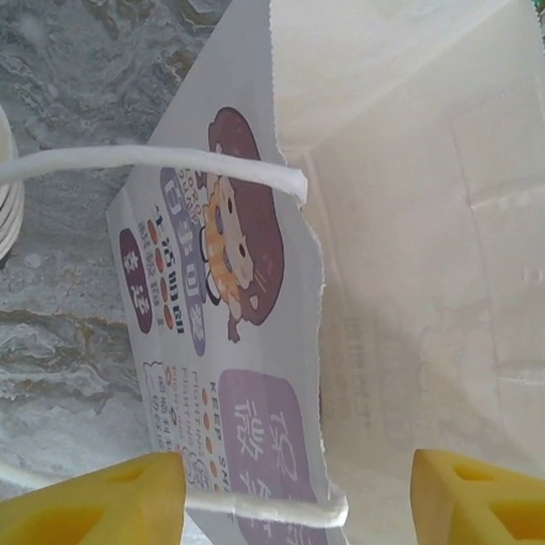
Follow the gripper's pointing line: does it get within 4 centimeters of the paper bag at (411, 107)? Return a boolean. false
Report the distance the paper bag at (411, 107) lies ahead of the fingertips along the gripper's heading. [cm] 17.5 centimeters
